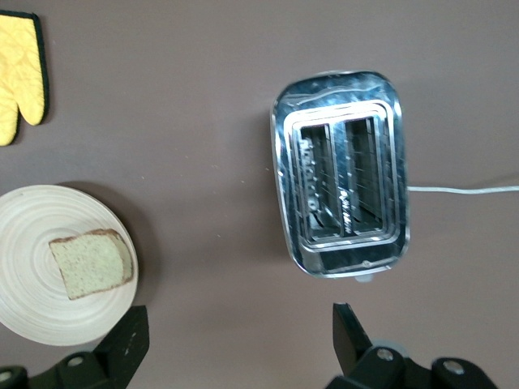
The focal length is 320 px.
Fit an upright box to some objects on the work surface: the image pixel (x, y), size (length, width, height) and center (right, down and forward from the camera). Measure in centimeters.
silver toaster: [337, 138]; [24.2, 15.2, 18.1]; [10.2, -3.0, 46.1] cm

